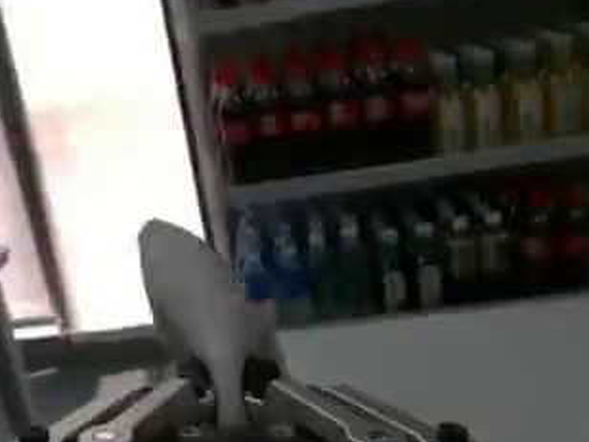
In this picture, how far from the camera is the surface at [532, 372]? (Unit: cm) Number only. 51.7
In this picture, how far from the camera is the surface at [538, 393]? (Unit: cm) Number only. 49.2
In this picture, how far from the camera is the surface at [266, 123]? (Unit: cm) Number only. 130.2
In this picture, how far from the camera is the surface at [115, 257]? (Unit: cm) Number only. 207.5
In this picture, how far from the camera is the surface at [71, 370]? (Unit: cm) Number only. 212.2
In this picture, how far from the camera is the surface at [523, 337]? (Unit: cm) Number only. 56.1
